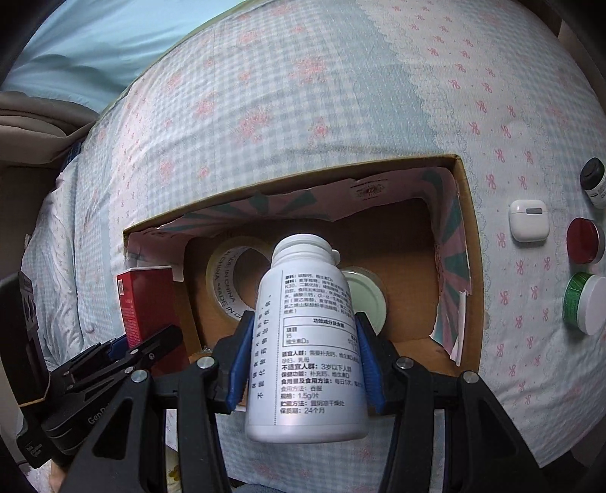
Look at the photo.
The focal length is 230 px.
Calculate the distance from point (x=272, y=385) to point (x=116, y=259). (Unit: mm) 494 mm
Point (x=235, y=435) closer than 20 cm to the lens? No
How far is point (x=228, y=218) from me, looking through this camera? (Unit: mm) 210 mm
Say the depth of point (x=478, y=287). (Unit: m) 0.108 m
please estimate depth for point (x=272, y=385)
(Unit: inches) 2.9 in
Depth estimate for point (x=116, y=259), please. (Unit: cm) 37.6 cm
